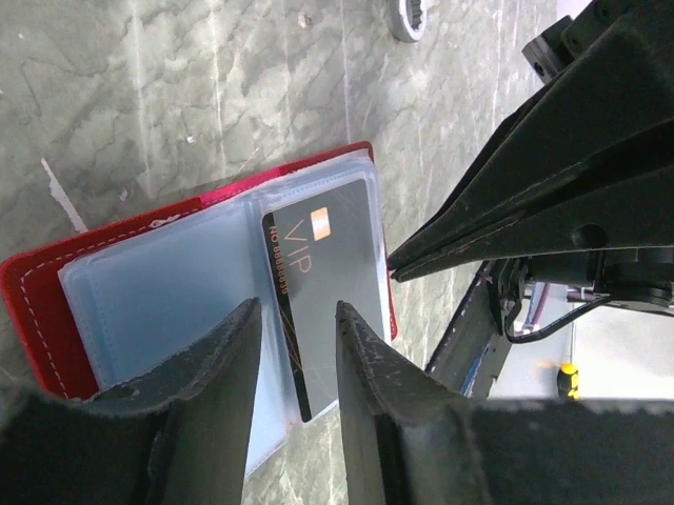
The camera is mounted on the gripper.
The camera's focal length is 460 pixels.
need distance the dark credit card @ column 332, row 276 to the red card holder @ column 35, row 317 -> approximately 9.9 cm
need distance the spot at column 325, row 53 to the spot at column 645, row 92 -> approximately 13.2 cm
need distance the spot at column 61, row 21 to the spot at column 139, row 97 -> approximately 2.5 cm
